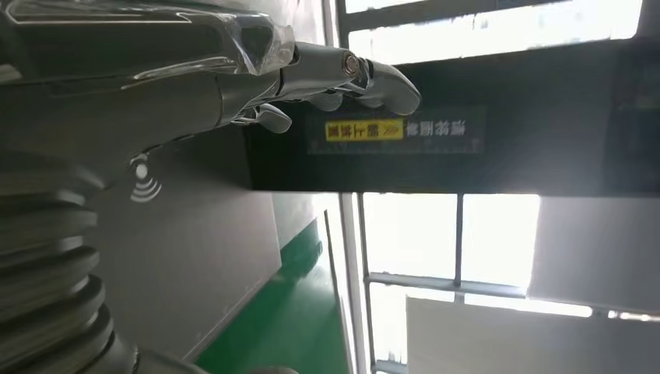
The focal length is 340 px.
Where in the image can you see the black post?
(466, 132)

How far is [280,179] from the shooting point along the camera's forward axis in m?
0.391

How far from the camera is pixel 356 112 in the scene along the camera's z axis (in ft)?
1.110

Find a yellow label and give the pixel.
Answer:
[364, 131]

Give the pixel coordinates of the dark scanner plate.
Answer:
[194, 257]
